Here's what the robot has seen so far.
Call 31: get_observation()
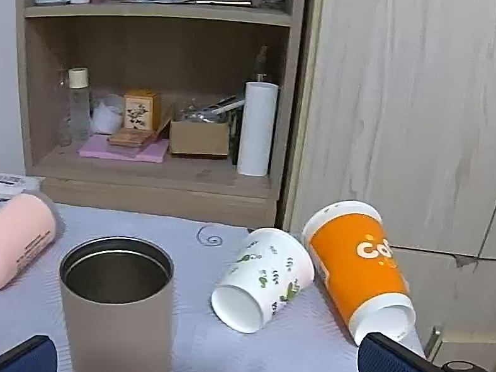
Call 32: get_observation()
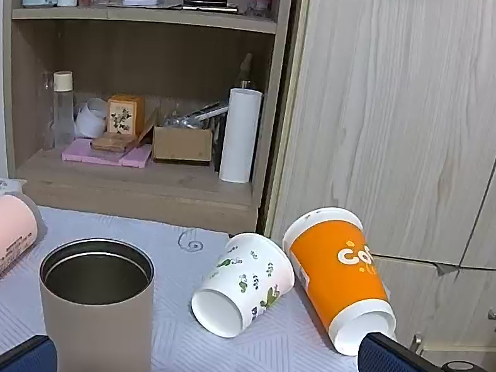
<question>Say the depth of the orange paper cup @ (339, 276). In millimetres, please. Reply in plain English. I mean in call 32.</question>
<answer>Estimated at 399 mm.</answer>
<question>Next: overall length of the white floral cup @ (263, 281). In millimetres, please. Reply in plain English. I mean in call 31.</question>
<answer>It comes to about 97 mm.</answer>
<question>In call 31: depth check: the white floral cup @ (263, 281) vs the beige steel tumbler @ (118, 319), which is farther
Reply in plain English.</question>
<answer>The white floral cup.</answer>
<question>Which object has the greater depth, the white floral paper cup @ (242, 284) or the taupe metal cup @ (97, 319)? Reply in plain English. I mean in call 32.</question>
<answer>That's the white floral paper cup.</answer>
